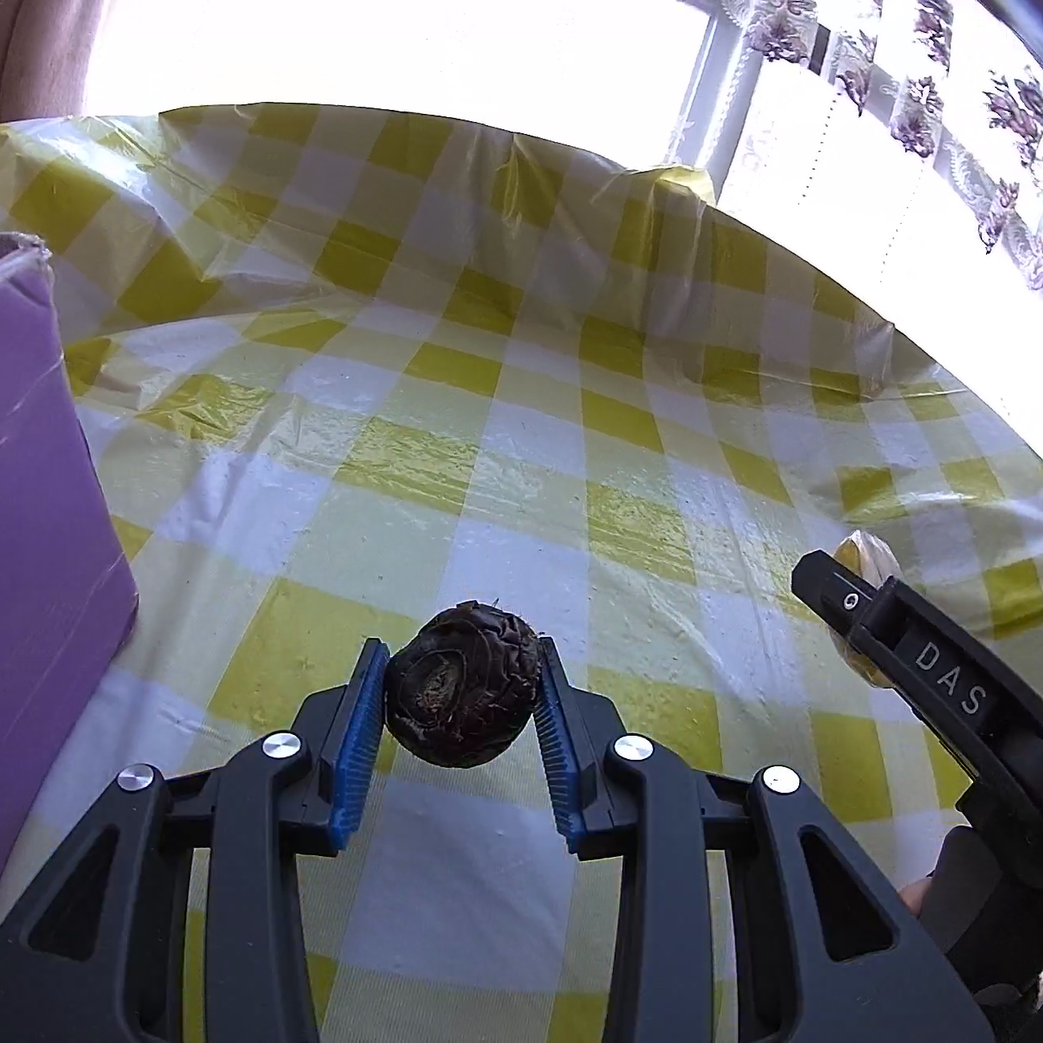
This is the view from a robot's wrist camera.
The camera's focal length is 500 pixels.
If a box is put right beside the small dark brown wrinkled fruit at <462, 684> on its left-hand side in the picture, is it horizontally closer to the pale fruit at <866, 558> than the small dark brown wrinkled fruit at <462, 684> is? no
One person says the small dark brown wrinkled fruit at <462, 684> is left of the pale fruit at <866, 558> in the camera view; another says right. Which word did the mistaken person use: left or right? right
